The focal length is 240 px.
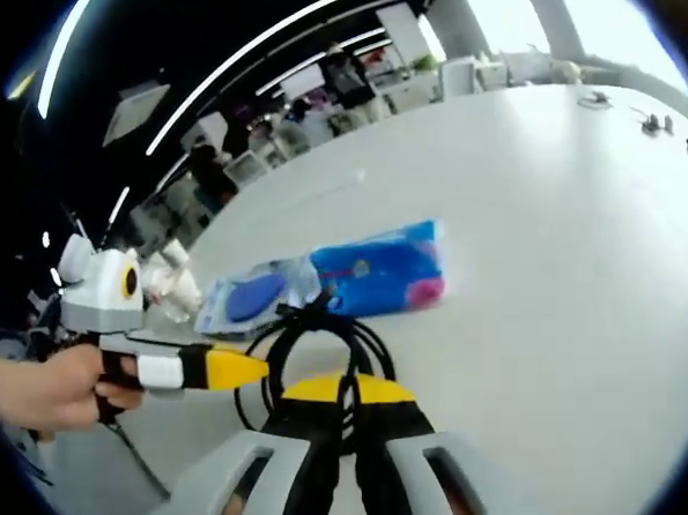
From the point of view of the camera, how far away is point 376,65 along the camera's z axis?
3.755 m

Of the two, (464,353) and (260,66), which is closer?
(464,353)

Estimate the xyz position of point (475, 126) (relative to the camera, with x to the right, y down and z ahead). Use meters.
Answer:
(0.295, -0.300, 0.438)

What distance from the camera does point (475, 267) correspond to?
7.63 inches

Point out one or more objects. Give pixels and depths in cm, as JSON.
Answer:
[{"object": "packets", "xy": [178, 286], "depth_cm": 32.1}]

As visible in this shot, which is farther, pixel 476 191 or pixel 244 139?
pixel 244 139

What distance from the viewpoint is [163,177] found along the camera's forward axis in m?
4.037

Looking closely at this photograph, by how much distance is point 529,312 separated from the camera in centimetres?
13.9

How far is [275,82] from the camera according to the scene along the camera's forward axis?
3874 millimetres

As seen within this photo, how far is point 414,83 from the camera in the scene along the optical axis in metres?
2.329

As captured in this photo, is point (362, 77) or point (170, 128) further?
point (170, 128)

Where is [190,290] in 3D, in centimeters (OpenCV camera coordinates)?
(-25.0, 5.1, 33.9)

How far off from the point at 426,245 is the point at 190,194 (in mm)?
4730

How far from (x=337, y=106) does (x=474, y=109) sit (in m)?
2.811

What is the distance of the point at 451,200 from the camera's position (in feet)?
0.923

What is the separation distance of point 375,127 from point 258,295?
76.6cm

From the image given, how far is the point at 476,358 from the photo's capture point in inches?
5.45

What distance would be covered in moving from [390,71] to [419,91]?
90.40 inches
